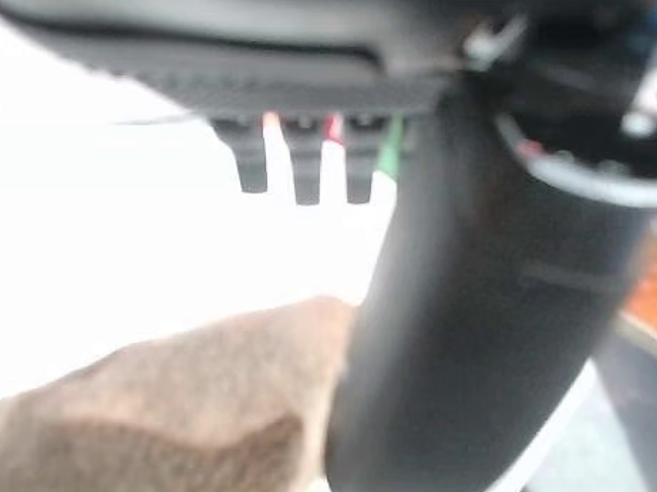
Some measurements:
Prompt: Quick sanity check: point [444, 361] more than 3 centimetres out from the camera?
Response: yes

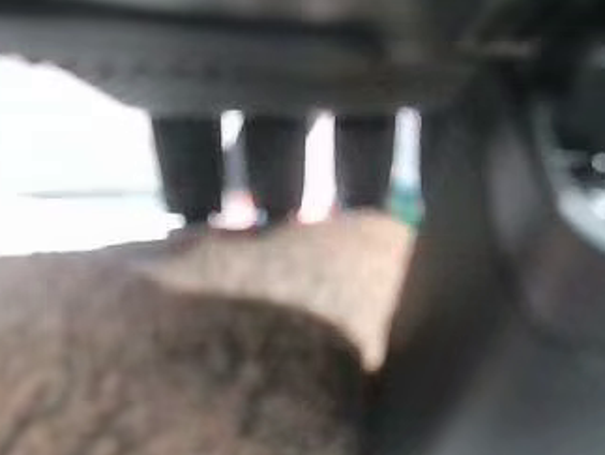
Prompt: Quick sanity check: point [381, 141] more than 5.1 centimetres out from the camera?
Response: yes

